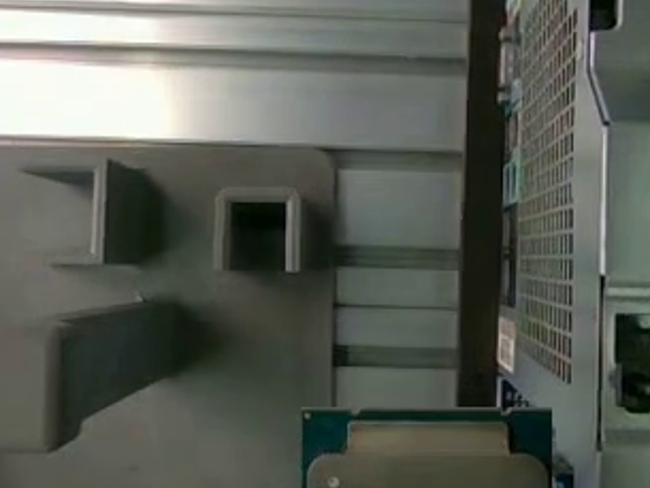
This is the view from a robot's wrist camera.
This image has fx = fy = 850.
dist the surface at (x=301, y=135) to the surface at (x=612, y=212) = 19.2 cm
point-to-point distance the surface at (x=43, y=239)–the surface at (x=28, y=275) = 1.5 cm
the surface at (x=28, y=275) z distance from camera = 34.8 cm
